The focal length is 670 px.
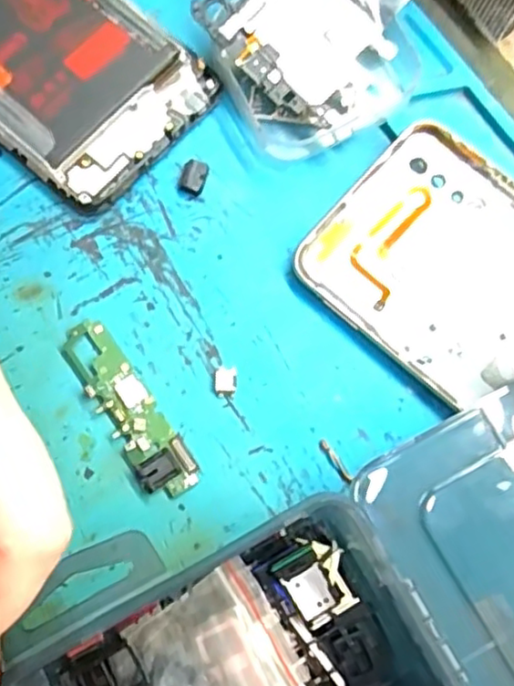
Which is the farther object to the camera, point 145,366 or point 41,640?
point 145,366

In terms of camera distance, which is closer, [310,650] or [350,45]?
[310,650]

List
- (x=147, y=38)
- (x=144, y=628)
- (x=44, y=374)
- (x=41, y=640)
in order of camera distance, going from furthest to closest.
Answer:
(x=147, y=38) → (x=44, y=374) → (x=144, y=628) → (x=41, y=640)

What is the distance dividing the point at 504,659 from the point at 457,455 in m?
0.066

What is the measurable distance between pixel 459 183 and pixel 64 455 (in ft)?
0.551

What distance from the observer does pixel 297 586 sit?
0.641ft

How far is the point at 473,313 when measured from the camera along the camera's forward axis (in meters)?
0.239

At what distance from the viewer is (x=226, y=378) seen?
0.733ft

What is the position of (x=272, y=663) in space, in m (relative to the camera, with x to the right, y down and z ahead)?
(0.004, 0.095, 0.191)

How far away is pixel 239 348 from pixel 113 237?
0.060 meters

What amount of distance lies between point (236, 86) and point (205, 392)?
11.4cm

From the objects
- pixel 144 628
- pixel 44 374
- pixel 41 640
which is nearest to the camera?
pixel 41 640

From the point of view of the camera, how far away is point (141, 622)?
19.2 cm

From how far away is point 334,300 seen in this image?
23.5 cm

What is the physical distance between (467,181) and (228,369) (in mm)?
109

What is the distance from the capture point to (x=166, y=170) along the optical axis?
0.245 m

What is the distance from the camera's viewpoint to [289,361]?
0.757 feet

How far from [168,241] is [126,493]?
0.089 m

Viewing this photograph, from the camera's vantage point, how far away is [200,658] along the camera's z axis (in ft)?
0.620

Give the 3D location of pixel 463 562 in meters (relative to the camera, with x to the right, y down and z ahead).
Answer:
(0.064, 0.069, 0.209)

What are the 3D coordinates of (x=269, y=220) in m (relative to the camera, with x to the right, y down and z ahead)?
(0.004, -0.044, 0.247)

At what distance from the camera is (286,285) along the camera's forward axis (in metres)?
0.239
